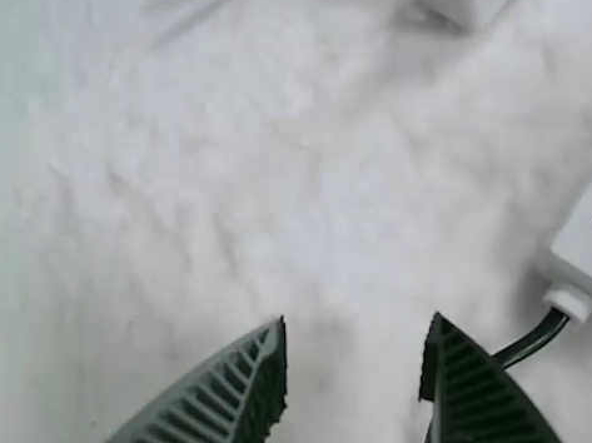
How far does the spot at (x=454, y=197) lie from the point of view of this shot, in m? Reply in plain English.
The distance from the camera to the spot at (x=454, y=197) is 0.17 meters.
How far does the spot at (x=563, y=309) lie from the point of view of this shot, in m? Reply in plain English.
The distance from the camera to the spot at (x=563, y=309) is 0.14 meters.
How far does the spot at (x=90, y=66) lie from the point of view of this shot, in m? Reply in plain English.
The distance from the camera to the spot at (x=90, y=66) is 0.23 meters.
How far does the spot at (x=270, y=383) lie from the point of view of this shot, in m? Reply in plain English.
The distance from the camera to the spot at (x=270, y=383) is 0.11 meters.
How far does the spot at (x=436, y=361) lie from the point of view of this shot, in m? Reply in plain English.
The distance from the camera to the spot at (x=436, y=361) is 0.11 meters.
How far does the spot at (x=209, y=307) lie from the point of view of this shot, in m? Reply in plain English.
The distance from the camera to the spot at (x=209, y=307) is 0.18 meters.
